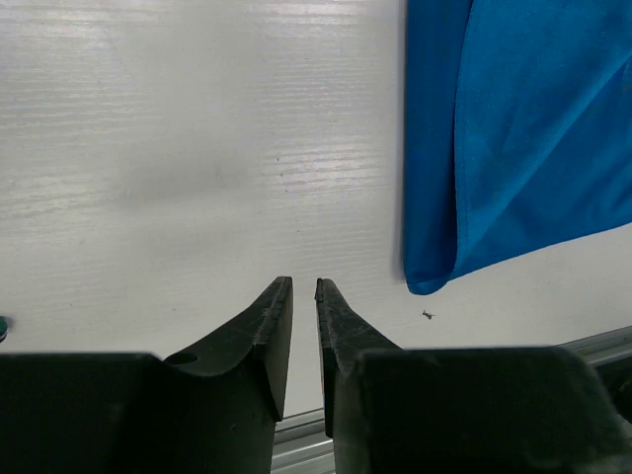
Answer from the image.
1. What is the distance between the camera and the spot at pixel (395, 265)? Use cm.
Around 25.4 centimeters
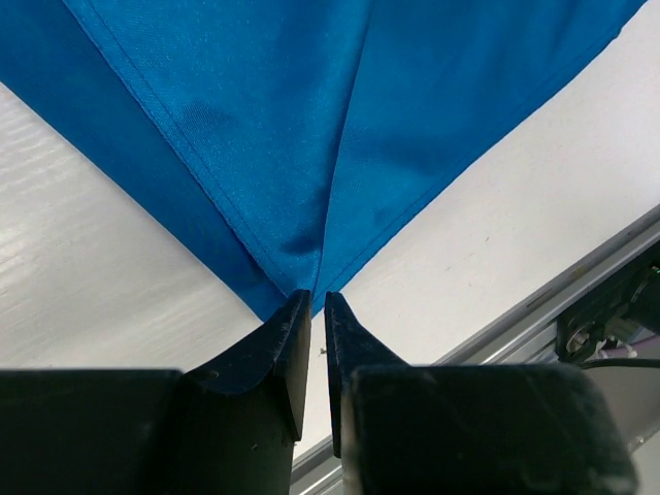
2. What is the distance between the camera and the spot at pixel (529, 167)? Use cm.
Around 22.5 centimeters
